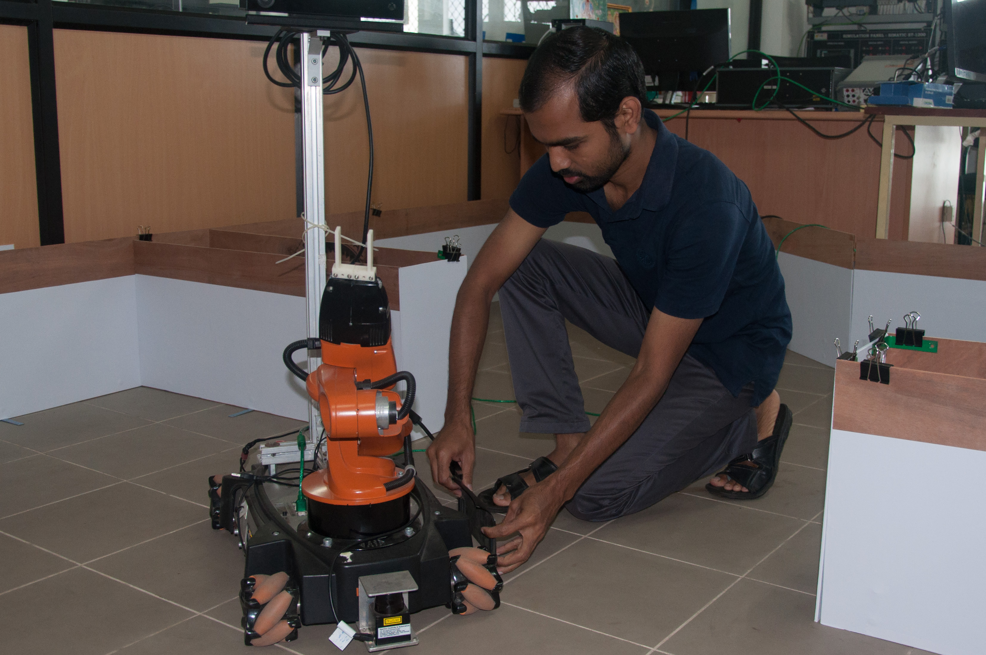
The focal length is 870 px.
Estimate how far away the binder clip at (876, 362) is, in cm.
135.9
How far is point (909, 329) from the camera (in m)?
1.500
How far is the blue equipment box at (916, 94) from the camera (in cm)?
285.7
